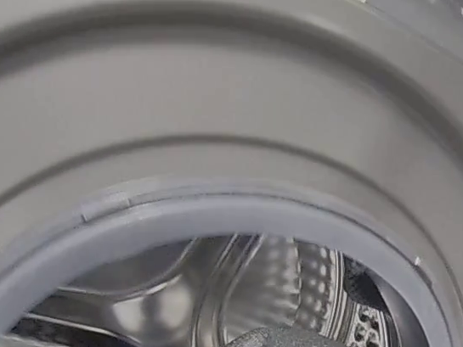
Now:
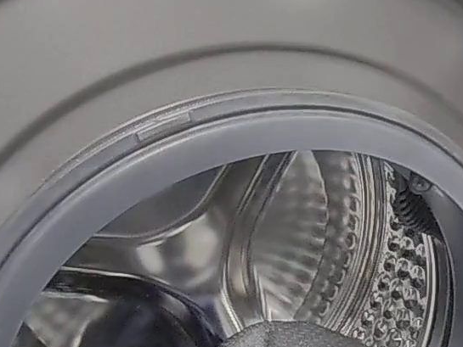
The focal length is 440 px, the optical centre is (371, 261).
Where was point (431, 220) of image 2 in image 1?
[378, 297]
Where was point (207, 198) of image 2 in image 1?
[181, 261]
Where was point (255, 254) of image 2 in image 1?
[227, 318]
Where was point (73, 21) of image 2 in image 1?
[39, 114]
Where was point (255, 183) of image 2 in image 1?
[230, 248]
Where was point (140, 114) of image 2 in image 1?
[92, 197]
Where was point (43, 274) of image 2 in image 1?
[1, 328]
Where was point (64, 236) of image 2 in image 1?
[21, 297]
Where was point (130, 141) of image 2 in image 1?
[81, 220]
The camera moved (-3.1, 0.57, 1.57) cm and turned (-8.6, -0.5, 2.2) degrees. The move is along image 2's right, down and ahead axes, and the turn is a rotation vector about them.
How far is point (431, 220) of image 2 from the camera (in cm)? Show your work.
Same point in image 1: (378, 297)
Lens distortion: small
Corrected for the turn = (378, 297) rotated by (8.6, 0.5, -2.2) degrees = (382, 230)
Shift in x = 382 - 431 = -49 px
Pixels from centre = 382 - 371 = 11 px
Depth = (focal length * move right - pixels from centre * move ahead) / shift = (440 * (-3.1) - 11 * 1.57) / (-49) = (-1364 - 17.27) / (-49) = -1381.27 / (-49) = 28.2 cm
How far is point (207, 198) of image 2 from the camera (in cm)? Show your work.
Same point in image 1: (181, 261)
Lens distortion: too large to triangulate
Estimated depth ≈ 43.5 cm
